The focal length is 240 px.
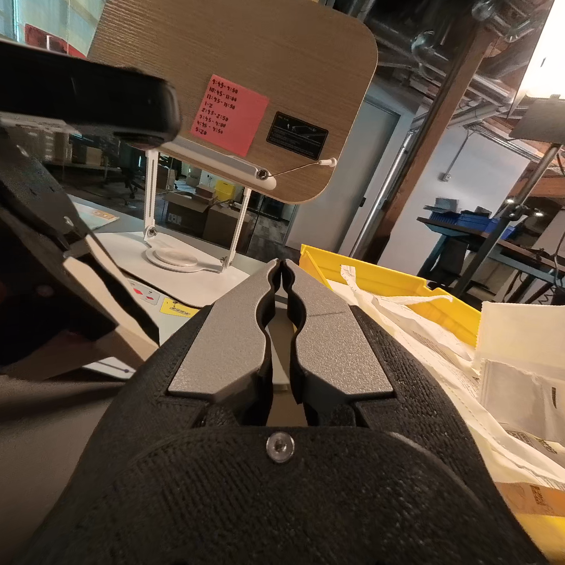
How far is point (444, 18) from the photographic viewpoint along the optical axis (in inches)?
89.83

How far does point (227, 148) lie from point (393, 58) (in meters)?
3.727

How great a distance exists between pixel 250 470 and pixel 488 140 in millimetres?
6009

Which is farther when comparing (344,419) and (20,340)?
(20,340)

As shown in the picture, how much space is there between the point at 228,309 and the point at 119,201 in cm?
371.8

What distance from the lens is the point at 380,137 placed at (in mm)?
3598

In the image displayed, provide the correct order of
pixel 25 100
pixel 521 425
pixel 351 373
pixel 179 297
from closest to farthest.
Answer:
pixel 351 373 < pixel 25 100 < pixel 521 425 < pixel 179 297

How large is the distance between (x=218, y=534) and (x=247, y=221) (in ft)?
9.328

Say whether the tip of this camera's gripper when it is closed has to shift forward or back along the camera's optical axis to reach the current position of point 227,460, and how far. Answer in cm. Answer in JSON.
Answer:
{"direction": "back", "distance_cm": 10.5}

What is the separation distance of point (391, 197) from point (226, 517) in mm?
3006

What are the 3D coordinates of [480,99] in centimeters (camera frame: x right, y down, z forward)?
(220.3, -204.2, 263.8)

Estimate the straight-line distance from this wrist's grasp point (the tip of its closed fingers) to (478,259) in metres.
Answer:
0.665

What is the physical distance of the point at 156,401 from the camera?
6.3cm

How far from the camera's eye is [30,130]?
8.436ft

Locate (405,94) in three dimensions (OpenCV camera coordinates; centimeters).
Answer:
(172.0, -261.8, 330.3)

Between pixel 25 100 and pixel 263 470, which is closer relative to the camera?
pixel 263 470

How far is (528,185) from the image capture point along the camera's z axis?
0.537m

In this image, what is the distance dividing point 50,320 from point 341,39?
15.95 inches

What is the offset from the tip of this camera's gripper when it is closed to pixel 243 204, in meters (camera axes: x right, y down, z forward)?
(-0.055, -0.097, 0.181)

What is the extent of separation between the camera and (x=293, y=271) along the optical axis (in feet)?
0.388

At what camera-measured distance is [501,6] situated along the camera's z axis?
1.838 metres

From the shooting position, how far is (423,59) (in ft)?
7.818

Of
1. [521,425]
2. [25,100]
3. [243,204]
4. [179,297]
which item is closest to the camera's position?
[25,100]

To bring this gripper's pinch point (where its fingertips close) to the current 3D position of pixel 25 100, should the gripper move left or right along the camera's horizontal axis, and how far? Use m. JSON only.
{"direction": "left", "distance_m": 0.102}

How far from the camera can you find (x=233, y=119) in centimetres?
29.9

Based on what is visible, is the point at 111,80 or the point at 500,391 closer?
the point at 111,80

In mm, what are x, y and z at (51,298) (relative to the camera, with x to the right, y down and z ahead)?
(-100, 7, 103)
